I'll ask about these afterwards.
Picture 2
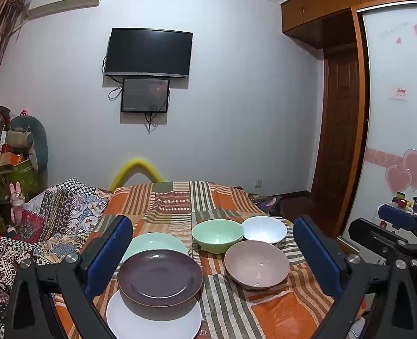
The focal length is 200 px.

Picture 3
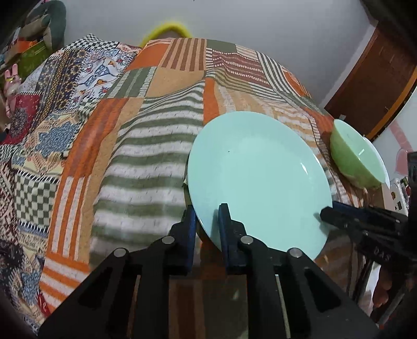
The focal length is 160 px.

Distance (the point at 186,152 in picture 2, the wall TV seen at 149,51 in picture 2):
96 cm.
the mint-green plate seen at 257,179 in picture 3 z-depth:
15 cm.
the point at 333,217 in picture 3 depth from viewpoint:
13 cm.
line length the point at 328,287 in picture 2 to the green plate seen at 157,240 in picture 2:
54 cm.
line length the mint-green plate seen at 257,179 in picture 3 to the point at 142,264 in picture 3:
13 cm.
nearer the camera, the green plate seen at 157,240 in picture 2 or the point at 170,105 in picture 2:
The green plate seen at 157,240 in picture 2.
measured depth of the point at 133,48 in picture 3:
46 cm.
